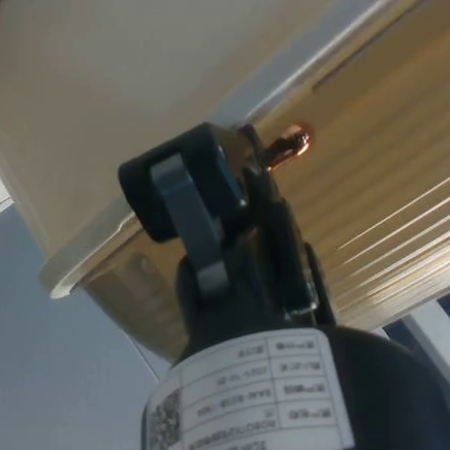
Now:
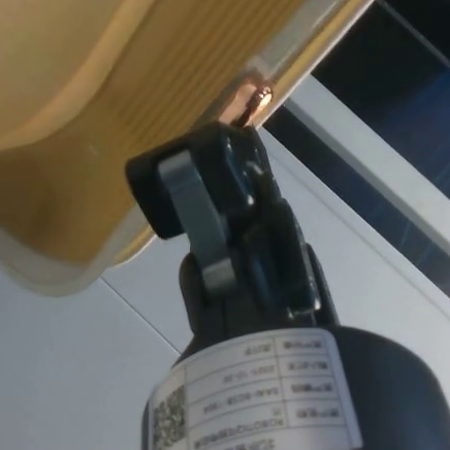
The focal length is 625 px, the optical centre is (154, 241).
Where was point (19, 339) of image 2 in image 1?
[45, 387]
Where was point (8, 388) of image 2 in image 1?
[25, 434]
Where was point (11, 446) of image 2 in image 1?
out of view
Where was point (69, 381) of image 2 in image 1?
[84, 439]
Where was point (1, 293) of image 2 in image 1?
[39, 340]
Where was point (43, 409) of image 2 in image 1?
out of view
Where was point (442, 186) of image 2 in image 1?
out of view
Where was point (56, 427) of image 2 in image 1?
out of view
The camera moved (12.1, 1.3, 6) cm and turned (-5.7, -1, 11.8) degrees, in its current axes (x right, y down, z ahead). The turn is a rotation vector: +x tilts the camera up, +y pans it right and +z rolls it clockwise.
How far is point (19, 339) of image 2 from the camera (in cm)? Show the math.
In image 1: (45, 387)
Lens distortion: small
Without the rotation = (45, 387) rotated by (5.7, 1, -11.8) degrees = (83, 340)
Disparity in x = 83 - 19 = 64 px
Pixels from centre = 83 - 154 = -71 px
Depth = (focal length * move right - pixels from centre * move ahead) / disparity = (625 * 12.1 - (-71) * 6) / 64 = (7562.5 - (-426)) / 64 = 7988.5 / 64 = 124.8 cm
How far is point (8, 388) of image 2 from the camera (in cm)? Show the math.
In image 1: (25, 434)
Lens distortion: small
Without the rotation = (25, 434) rotated by (5.7, 1, -11.8) degrees = (74, 388)
Disparity in x = 74 - 8 = 66 px
Pixels from centre = 74 - 154 = -80 px
Depth = (focal length * move right - pixels from centre * move ahead) / disparity = (625 * 12.1 - (-80) * 6) / 66 = (7562.5 - (-480)) / 66 = 8042.5 / 66 = 121.9 cm
